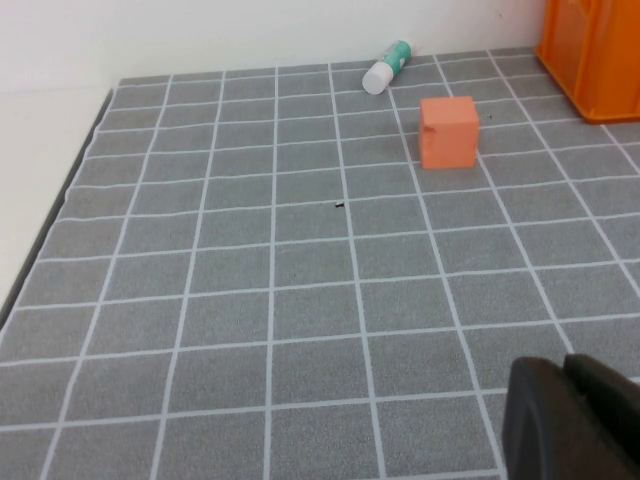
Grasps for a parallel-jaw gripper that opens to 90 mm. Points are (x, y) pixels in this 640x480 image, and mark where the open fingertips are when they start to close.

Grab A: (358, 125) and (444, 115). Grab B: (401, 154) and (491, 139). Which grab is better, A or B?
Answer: B

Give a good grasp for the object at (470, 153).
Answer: [[404, 146], [487, 144]]

